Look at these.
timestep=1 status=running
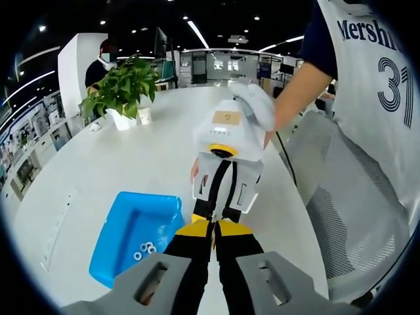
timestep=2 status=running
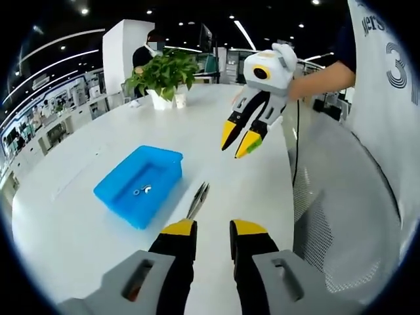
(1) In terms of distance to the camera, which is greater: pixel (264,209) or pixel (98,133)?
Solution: pixel (98,133)
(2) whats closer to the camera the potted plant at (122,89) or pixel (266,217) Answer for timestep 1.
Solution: pixel (266,217)
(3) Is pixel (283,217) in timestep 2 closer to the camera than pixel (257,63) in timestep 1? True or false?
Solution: true
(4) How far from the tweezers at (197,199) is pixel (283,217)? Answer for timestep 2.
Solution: roughly 16.2 cm
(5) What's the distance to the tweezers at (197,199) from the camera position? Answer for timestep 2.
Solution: roughly 24.8 cm
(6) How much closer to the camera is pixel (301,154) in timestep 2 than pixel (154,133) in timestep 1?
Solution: 16.4 cm
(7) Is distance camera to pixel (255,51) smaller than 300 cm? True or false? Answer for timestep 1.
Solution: false
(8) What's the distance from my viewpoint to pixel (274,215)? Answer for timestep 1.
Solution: roughly 22.3 cm
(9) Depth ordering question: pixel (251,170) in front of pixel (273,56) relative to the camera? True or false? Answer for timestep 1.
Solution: true
